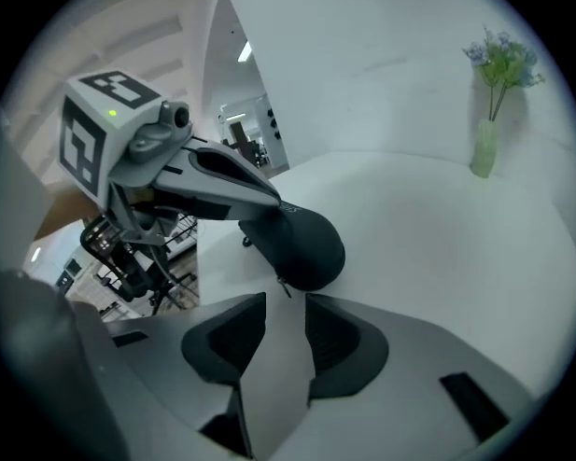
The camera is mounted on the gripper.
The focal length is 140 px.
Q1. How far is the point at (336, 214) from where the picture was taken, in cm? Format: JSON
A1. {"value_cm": 22.3}

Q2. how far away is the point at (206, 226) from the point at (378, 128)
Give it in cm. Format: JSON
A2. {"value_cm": 60.0}

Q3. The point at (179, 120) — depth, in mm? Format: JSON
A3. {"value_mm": 76}

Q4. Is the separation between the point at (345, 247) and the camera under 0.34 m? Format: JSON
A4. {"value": true}

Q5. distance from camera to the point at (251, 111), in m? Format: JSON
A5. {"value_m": 3.286}

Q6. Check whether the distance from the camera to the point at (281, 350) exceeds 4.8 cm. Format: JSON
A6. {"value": true}

